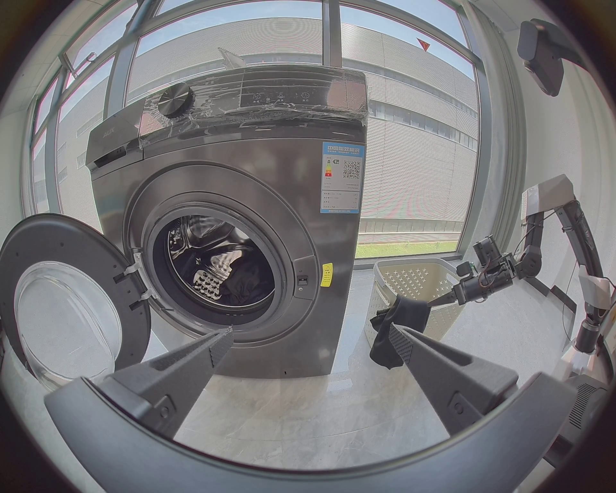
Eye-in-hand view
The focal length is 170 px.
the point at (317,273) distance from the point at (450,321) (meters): 0.61
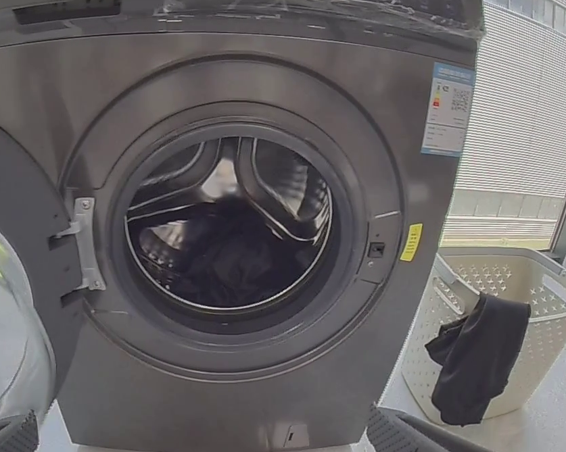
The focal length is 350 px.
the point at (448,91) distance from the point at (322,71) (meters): 0.17
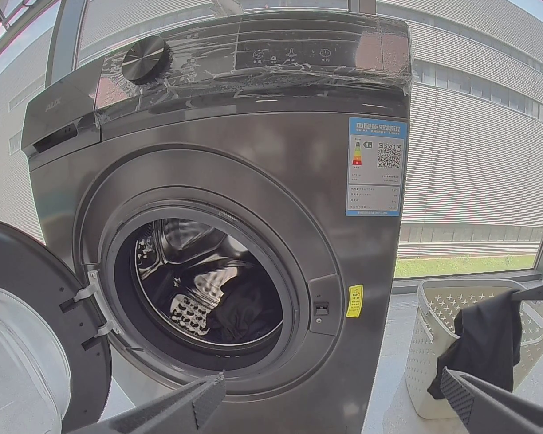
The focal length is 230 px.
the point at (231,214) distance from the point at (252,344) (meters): 0.28
